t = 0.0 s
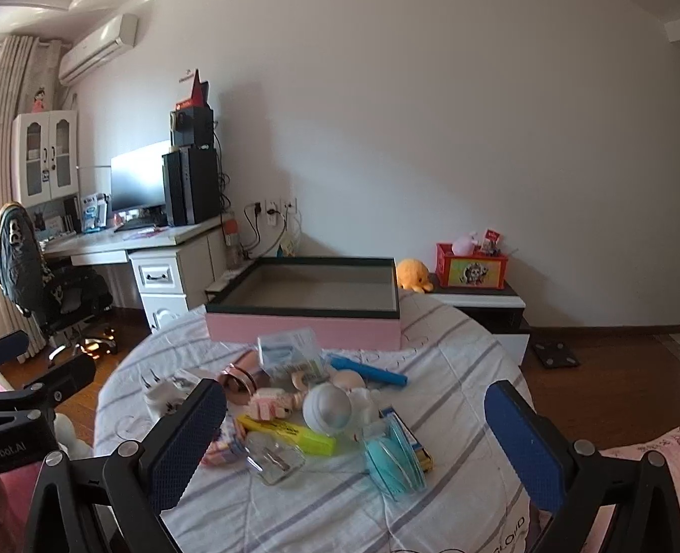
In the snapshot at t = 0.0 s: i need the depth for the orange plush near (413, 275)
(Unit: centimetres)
Around 132.3 centimeters
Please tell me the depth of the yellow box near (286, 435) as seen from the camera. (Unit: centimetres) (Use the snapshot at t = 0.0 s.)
Around 25.5 centimeters
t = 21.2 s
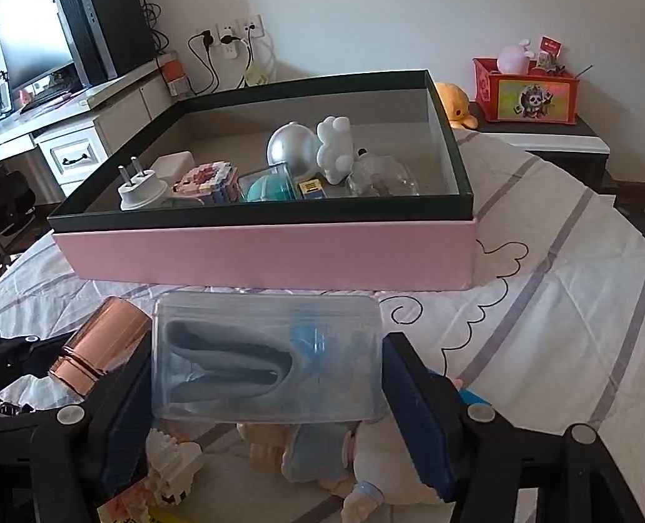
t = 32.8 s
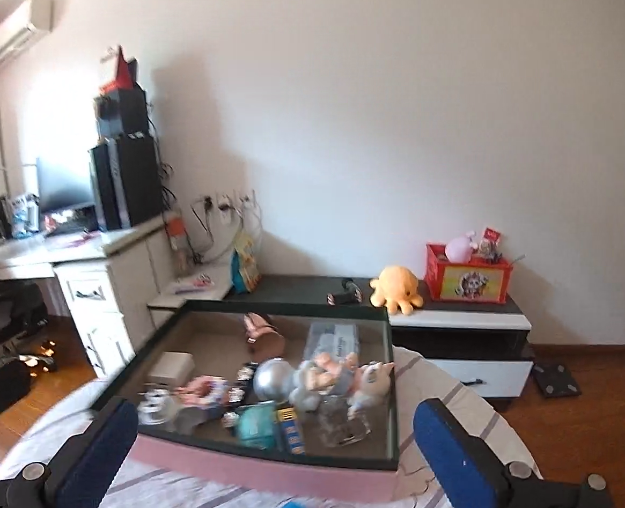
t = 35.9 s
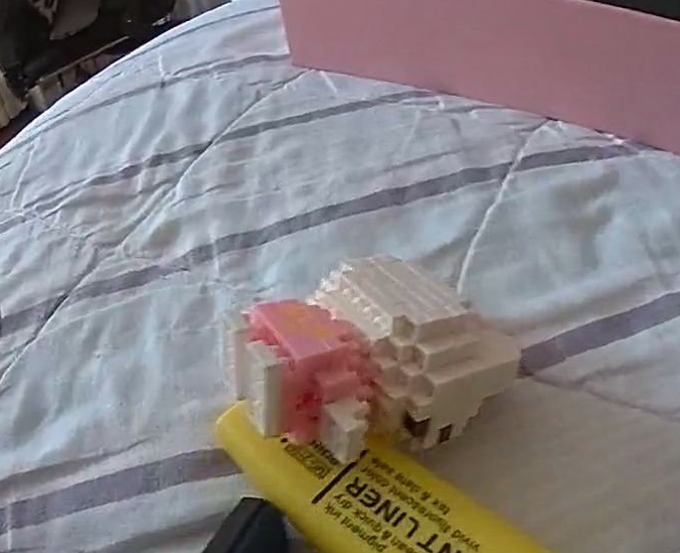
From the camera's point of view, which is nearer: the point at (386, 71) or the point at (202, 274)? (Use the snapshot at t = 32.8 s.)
The point at (386, 71)
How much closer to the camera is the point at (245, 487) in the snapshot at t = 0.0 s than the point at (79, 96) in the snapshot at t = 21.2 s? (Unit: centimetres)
75.9 centimeters
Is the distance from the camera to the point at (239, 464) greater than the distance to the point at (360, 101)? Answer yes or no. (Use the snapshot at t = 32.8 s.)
No
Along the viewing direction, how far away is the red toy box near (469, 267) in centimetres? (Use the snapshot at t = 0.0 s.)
Around 136.0 centimeters
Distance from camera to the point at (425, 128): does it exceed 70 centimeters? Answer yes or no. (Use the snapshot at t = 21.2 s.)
No
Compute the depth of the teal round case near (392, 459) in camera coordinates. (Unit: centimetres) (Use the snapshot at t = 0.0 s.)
Around 20.2 centimeters
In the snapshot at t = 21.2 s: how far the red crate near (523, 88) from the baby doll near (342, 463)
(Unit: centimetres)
Around 121.6 centimeters
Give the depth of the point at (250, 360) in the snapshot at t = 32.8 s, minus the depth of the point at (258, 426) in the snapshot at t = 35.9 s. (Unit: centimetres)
28.0 centimeters
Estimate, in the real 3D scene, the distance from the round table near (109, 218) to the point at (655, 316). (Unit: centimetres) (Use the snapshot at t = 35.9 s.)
Around 17.2 centimeters
